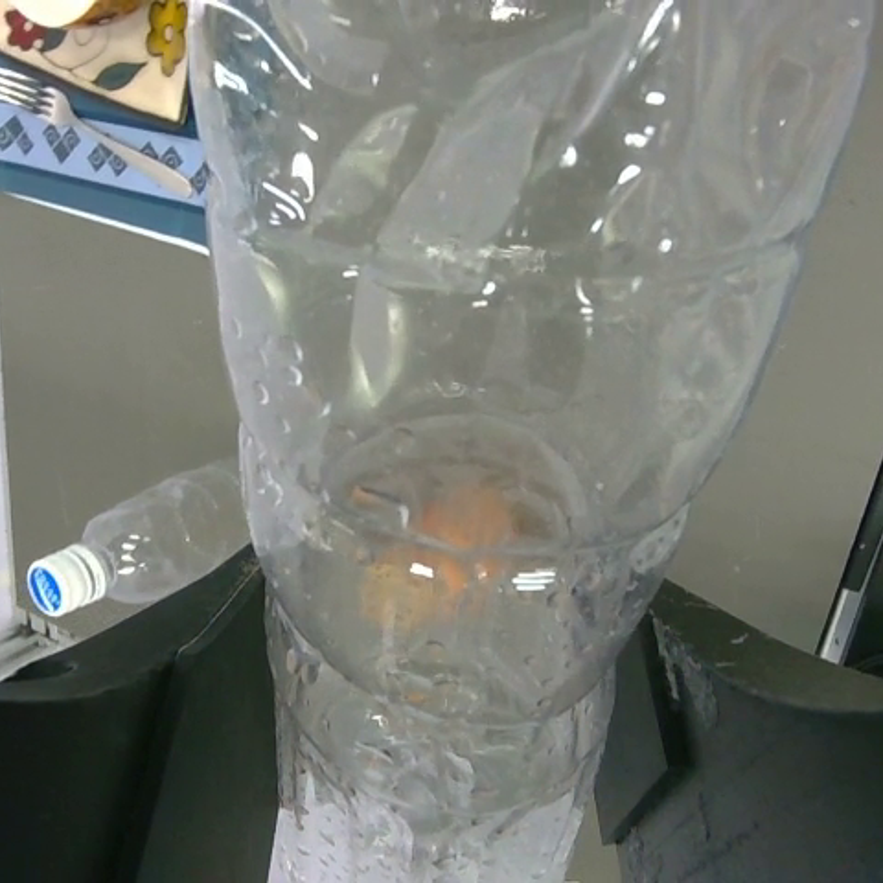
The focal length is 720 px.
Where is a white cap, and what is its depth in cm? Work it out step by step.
Position in the image: (65, 580)
Opposite edges: (31, 597), (101, 564)
Span in the image = √((101 - 31)² + (597 - 564)²) = 77 px
Physical span ≈ 3.7 cm
Distance from the camera = focal length · physical span / span in the image = 720 · 3.7 / 77 = 34.6 cm
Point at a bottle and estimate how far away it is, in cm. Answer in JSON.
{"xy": [159, 541], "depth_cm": 39.7}
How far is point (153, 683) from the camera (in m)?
0.071
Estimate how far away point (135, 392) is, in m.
0.599
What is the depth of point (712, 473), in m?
0.408
